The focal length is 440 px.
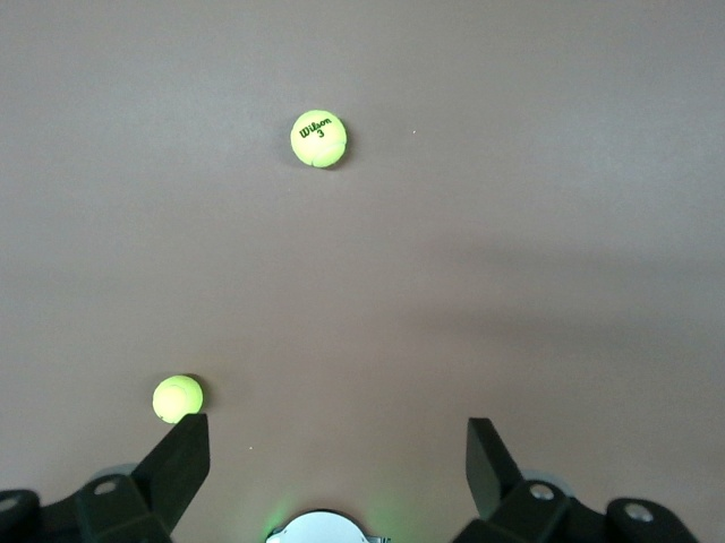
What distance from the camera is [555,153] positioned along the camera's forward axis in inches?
22.76

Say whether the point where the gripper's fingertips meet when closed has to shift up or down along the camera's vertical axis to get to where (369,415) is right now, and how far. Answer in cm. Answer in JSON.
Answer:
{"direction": "down", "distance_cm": 15.1}

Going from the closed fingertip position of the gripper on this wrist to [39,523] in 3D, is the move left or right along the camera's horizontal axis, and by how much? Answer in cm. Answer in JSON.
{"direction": "left", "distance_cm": 6.4}

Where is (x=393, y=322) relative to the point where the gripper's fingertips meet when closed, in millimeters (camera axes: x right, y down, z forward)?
(50, 5, 472)

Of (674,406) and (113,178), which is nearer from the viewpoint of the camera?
(113,178)

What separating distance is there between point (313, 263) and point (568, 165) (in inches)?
14.52

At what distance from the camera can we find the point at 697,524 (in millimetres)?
690

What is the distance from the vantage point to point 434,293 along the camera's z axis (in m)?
0.625

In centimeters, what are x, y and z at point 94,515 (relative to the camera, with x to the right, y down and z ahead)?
(-6.0, 5.3, 9.6)

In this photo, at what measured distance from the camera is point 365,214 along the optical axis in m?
0.604

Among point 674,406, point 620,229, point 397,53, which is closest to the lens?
point 397,53

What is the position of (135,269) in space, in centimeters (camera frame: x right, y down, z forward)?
(-33.3, -1.0, 63.1)

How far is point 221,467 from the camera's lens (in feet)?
2.289

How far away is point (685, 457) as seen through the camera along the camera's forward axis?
2.189ft

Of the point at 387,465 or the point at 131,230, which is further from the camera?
the point at 387,465

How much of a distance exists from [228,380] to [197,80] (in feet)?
1.396

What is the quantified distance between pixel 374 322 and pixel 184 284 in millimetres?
281

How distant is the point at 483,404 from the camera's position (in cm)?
65.9

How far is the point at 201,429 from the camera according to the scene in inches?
5.82

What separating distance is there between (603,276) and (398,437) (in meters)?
0.382

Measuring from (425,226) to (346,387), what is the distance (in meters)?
0.266

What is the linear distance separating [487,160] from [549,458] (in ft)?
1.521

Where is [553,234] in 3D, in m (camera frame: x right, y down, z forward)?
(0.258, -0.057, 0.602)

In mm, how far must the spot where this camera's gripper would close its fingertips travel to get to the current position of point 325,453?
566

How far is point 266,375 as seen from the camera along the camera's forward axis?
0.660 metres

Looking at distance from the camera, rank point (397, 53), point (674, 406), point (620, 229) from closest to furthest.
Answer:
point (397, 53)
point (620, 229)
point (674, 406)

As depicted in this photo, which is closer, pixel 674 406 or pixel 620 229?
pixel 620 229
